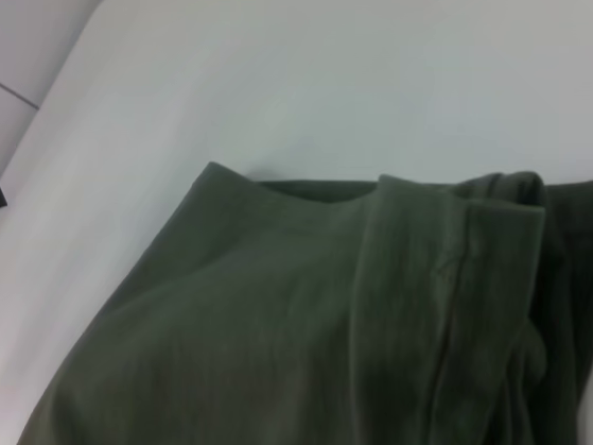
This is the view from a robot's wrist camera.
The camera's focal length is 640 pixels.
- farther from camera: the surface at 68,198 or the surface at 19,44?
- the surface at 19,44
- What depth would a depth sensor at the camera report for the surface at 259,51 (cm)? A rough figure will do.
- ~46 centimeters
- Does the surface at 111,34 appear closer to the camera than the surface at 519,444 in this picture?
- no
